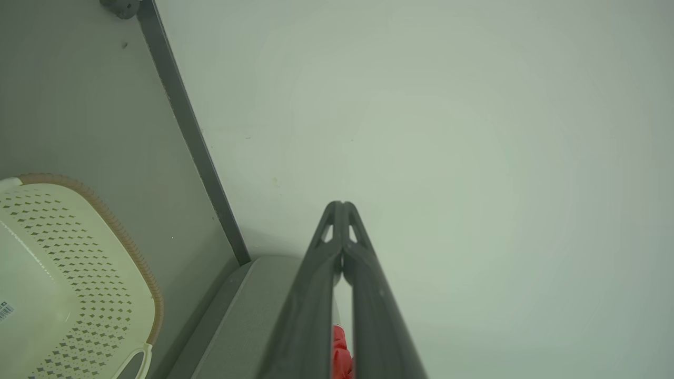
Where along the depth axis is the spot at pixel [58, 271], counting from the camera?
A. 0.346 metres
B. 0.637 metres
A. 0.346 metres
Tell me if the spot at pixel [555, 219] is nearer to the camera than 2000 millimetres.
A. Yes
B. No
A. Yes
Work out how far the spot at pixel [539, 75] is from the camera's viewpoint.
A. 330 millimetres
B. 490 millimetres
B. 490 millimetres
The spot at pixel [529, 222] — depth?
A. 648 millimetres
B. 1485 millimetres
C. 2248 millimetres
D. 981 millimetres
A. 648 millimetres
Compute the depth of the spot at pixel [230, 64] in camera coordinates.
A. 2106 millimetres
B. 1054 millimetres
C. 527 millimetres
C. 527 millimetres
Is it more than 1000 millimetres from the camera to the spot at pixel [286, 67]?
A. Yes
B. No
B. No
